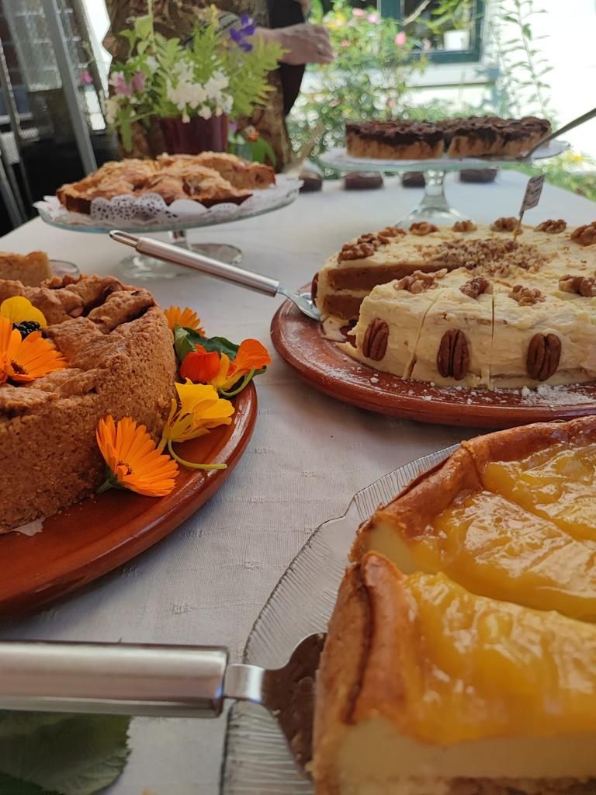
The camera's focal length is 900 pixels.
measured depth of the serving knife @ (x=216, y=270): 0.849 meters.
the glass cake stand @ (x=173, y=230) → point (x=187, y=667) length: 0.593 meters.
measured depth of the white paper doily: 0.984 meters.
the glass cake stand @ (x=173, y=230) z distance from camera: 0.988 meters.
